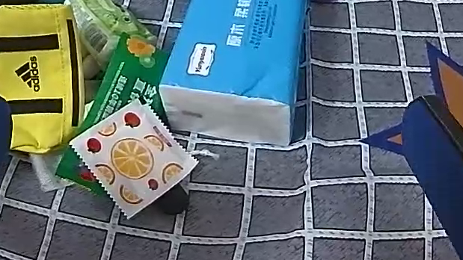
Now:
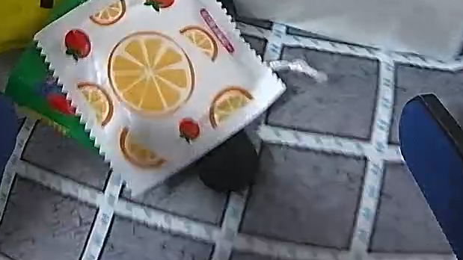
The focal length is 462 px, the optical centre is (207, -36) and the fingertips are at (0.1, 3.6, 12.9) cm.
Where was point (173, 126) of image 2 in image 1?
[145, 183]
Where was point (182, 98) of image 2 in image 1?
[148, 169]
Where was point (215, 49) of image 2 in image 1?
[162, 145]
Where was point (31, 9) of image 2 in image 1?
[66, 127]
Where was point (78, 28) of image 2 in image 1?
[93, 137]
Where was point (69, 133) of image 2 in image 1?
[92, 190]
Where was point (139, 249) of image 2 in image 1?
[131, 249]
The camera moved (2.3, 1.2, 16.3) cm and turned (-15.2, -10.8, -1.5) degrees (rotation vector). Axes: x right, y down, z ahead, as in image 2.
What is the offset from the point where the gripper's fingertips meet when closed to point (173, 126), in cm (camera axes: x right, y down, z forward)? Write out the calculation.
Match in image 1: (145, 183)
Lens distortion: too large to triangulate
Estimated depth ≈ 14.1 cm
Right of the camera ≈ -1.1 cm
Down from the camera ≈ 5.2 cm
Offset = (right, down, depth) - fingertips = (-1.1, 5.2, 14.1) - (0.1, 3.6, 12.9) = (-1.2, 1.6, 1.2) cm
Between the fingers? maybe
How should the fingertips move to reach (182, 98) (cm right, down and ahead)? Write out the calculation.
Match in image 1: (148, 169)
Lens distortion: too large to triangulate
Estimated depth ≈ 14.4 cm
Right of the camera = (x - centre x) × depth / focal length = (182 - 207) × 14.4 / 462 = -0.8 cm
Down from the camera = (y - centre y) × depth / focal length = (98 - (-36)) × 14.4 / 462 = 4.2 cm
Offset = (right, down, depth) - fingertips = (-0.8, 4.2, 14.4) - (0.1, 3.6, 12.9) = (-0.9, 0.6, 1.5) cm
Between the fingers? maybe
